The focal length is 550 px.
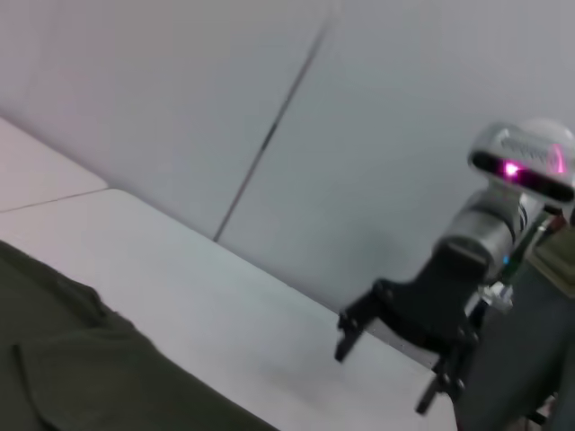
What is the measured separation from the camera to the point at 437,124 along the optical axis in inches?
29.66

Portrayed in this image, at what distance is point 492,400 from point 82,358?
94.2cm

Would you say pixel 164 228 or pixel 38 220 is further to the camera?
pixel 164 228

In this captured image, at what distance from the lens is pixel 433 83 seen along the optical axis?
744 millimetres

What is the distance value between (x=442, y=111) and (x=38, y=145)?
611mm

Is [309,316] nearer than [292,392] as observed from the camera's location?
No

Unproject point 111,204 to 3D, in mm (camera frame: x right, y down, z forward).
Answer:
(-244, -21, 790)

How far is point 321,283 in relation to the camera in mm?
832

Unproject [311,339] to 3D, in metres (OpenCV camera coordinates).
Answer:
(0.038, 0.155, 0.700)

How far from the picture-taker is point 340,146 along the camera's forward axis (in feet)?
2.584

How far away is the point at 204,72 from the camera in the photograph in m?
0.811

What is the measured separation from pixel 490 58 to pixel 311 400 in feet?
1.611

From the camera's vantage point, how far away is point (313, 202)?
81.2cm

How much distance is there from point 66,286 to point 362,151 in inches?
17.48

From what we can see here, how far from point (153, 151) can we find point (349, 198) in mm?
313

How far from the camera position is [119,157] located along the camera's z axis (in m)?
0.867

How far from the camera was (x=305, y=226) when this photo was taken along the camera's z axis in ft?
2.696

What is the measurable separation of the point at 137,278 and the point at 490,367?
2.655 ft

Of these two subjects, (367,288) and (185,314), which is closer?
(185,314)

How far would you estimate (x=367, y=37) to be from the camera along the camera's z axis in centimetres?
75.2

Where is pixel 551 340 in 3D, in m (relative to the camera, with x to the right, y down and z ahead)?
(0.506, 0.230, 1.039)
